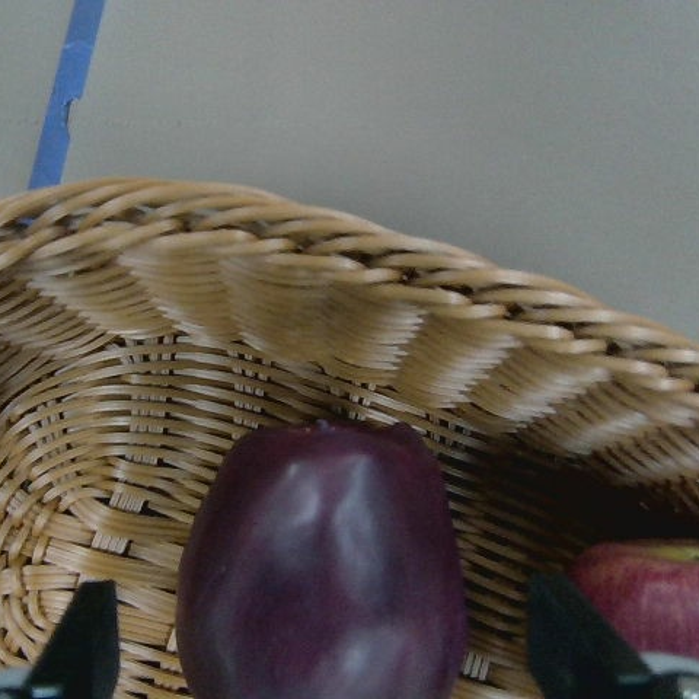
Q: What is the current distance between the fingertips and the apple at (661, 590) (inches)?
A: 3.3
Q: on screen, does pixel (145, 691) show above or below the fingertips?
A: below
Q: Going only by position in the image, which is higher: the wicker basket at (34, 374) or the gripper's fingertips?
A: the wicker basket at (34, 374)
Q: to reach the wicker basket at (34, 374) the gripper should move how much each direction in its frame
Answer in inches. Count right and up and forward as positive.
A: [-3.3, +1.7, +2.2]
